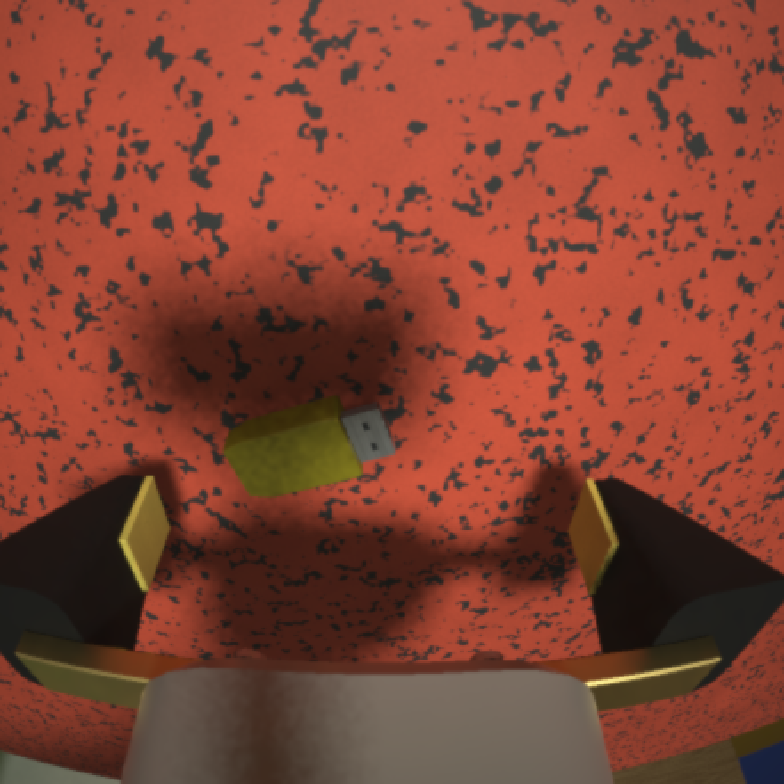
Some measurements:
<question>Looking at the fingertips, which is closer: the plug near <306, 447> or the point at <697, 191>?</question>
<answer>the plug near <306, 447></answer>
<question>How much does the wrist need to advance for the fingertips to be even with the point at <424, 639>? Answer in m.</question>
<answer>0.020 meters</answer>
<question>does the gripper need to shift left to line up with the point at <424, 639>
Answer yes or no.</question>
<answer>no</answer>
